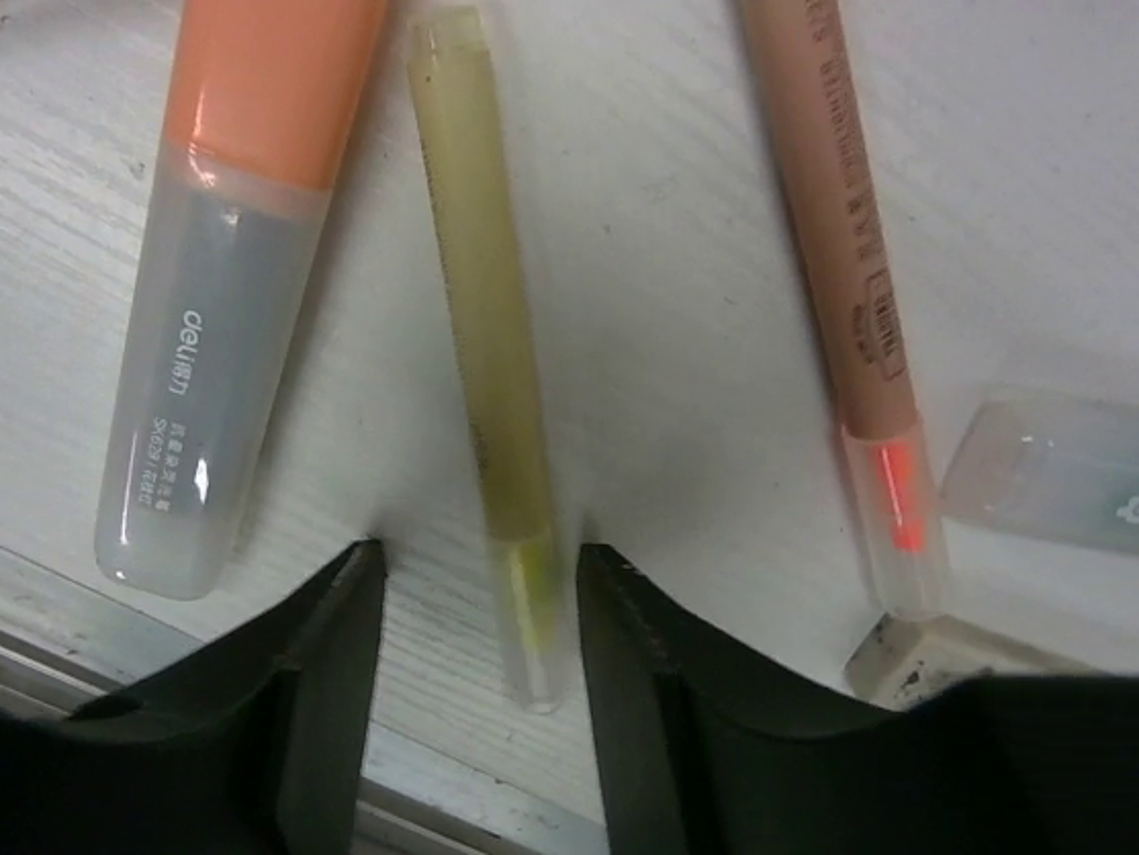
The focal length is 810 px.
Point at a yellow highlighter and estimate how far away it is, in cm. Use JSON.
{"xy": [450, 70], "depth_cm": 11.0}
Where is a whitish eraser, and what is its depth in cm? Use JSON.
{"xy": [904, 663], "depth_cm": 14.6}
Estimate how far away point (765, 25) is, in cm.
10.6
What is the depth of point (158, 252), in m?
0.111
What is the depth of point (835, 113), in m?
0.110
